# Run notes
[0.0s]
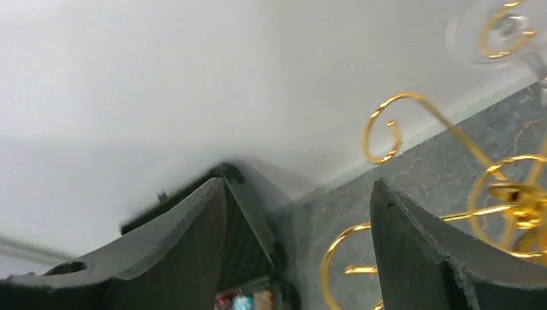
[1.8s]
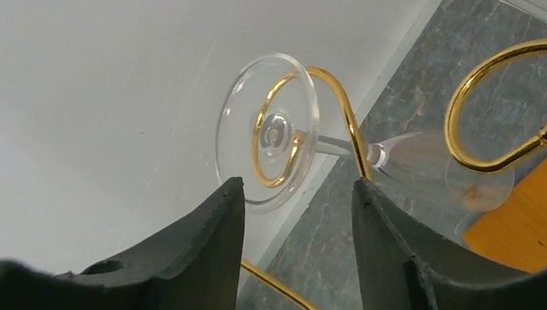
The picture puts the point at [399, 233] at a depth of nine centimetres.
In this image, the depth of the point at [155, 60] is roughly forty-one centimetres.
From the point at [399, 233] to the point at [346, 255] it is fifty centimetres.
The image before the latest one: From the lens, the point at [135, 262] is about eight centimetres away.
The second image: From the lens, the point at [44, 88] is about thirty-nine centimetres away.
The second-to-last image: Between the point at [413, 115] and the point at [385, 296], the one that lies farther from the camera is the point at [413, 115].
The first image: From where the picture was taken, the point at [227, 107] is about sixty-six centimetres away.
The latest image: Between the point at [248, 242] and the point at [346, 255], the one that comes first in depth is the point at [346, 255].
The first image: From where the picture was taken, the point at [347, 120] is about sixty-eight centimetres away.
